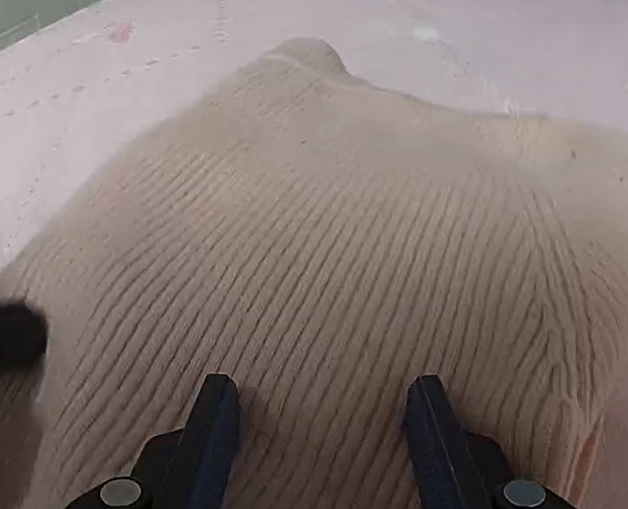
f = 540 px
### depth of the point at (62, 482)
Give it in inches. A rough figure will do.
Depth: 4 inches.

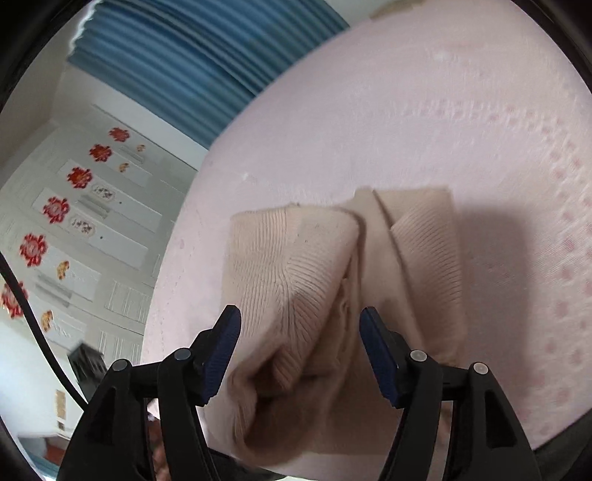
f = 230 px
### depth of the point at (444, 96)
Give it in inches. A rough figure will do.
Depth: 9 inches.

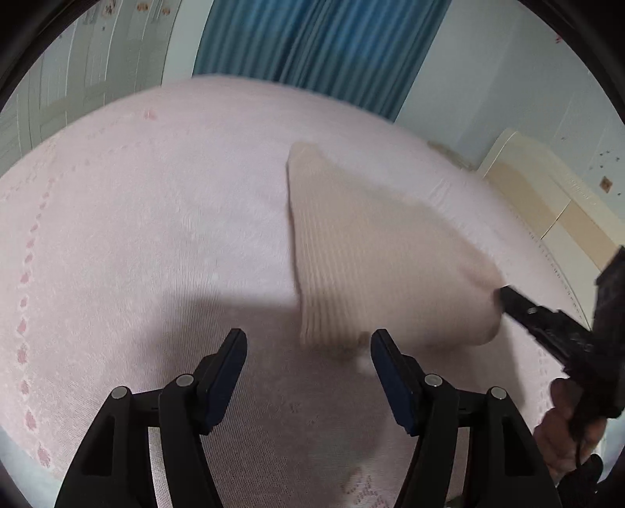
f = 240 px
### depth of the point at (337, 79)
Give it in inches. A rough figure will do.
Depth: 60 inches.

